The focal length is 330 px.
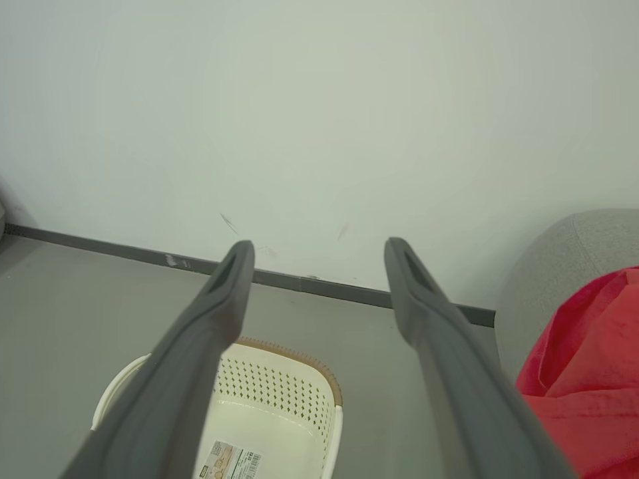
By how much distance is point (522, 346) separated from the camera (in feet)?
1.352

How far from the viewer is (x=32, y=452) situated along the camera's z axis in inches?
19.19

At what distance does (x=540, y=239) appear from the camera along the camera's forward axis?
1.506 ft

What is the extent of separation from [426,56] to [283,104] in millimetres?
216

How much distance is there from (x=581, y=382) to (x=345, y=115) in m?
0.419

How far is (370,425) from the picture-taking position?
0.532 m

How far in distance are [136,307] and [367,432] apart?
1.881 feet

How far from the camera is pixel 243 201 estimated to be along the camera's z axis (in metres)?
0.656

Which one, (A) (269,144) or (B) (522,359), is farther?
(A) (269,144)

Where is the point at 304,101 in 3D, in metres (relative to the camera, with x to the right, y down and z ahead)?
(-0.022, -0.214, 0.502)

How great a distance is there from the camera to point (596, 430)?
8.66 inches

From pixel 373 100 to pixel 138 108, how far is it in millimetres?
438

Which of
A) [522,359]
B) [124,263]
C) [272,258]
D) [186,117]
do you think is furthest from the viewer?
[124,263]

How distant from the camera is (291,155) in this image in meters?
0.563

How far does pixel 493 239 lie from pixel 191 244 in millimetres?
639

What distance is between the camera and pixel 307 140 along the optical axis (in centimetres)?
53.8

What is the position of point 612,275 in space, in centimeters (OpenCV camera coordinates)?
(26.3, 3.2, 29.7)

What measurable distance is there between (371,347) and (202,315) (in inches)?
24.39

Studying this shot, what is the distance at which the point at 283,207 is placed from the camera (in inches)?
25.07

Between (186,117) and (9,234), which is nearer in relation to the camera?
(186,117)

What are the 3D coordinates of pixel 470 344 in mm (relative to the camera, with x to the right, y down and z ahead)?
(33, 23, 72)

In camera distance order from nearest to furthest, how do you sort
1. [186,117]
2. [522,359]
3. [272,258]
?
1. [522,359]
2. [186,117]
3. [272,258]

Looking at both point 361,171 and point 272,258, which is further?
point 272,258
